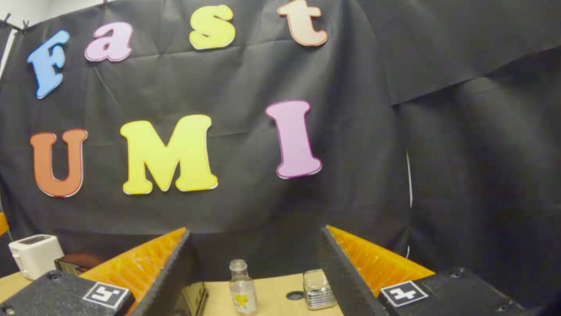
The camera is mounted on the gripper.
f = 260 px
The additional distance from the camera to point 439,73, beyond the oven at 187,305, is 265 millimeters.
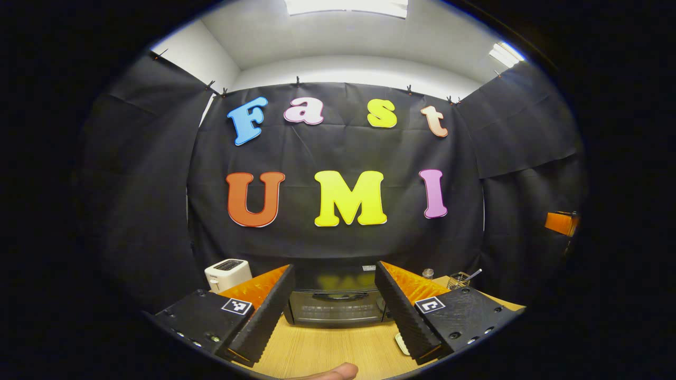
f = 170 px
The additional distance from the camera to point 376,67, beyond point 425,125, is 184 millimeters.
